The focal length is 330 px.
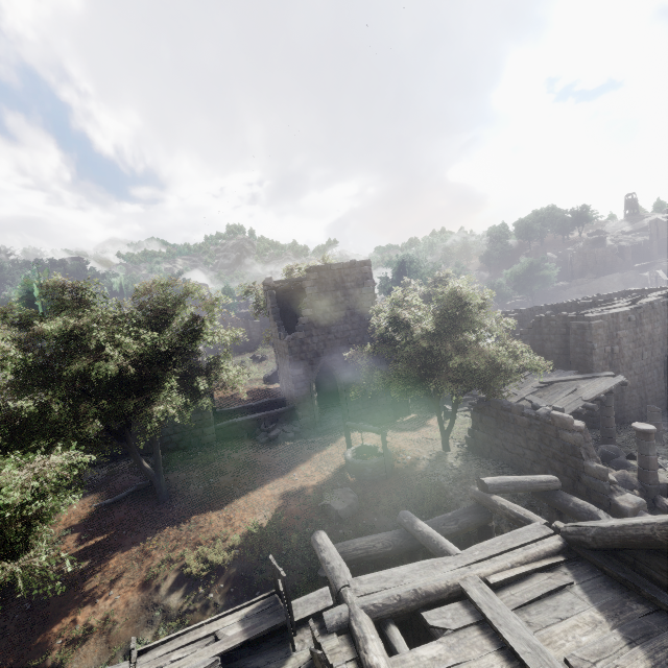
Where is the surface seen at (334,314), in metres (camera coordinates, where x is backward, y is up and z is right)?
(-20.14, 1.16, 0.03)

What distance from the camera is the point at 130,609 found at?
879 cm

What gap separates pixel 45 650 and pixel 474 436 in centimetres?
1525

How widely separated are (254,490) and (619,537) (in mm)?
11092

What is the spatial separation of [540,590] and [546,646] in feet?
3.15

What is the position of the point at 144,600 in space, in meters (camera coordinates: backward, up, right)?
(-8.95, -7.14, -5.07)

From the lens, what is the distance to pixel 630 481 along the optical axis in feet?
38.1

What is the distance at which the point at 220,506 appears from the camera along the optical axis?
12.0 metres

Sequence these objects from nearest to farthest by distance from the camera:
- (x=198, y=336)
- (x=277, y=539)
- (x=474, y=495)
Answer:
(x=474, y=495) → (x=277, y=539) → (x=198, y=336)

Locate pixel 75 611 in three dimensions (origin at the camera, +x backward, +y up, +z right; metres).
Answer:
(-8.79, -7.29, -6.80)

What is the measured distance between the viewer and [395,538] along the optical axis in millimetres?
8367

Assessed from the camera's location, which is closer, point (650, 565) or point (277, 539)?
point (650, 565)

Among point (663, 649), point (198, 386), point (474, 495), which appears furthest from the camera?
point (198, 386)

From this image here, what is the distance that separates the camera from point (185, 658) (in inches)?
187

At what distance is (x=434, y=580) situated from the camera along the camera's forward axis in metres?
5.83

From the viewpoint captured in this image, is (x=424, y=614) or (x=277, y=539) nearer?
(x=424, y=614)

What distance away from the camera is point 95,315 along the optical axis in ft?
30.8

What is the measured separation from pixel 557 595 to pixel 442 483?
723 cm

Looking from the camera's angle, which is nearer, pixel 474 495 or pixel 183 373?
pixel 474 495

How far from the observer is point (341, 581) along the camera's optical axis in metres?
6.02

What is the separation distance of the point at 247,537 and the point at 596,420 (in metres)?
19.8

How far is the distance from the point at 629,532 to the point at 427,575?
3319mm

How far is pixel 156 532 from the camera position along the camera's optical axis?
1110 cm
